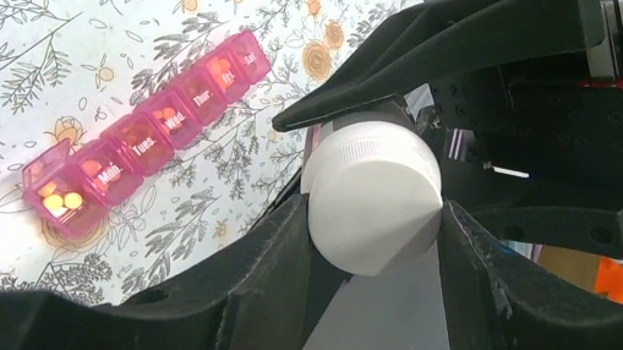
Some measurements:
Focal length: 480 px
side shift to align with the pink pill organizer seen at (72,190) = 18.3 cm to the left
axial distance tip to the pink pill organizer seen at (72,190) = 8.1 cm
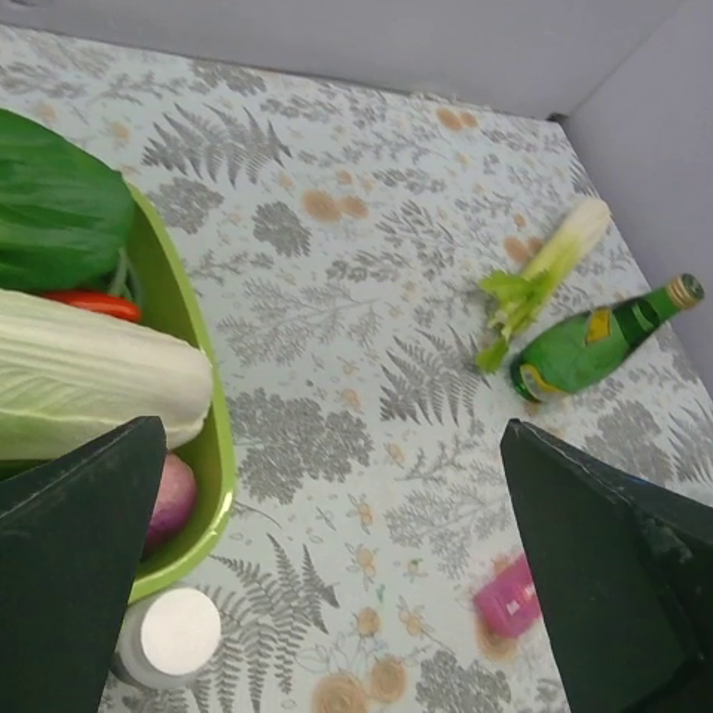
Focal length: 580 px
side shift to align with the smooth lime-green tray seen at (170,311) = 10.9 cm to the left
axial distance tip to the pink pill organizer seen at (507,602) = 6.6 cm
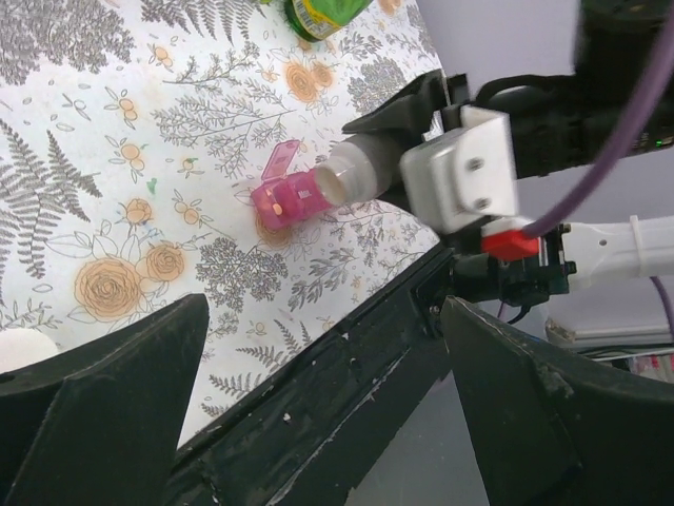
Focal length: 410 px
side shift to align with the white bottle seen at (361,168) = 2.4 cm to the right
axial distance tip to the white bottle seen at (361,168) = 15.7 cm
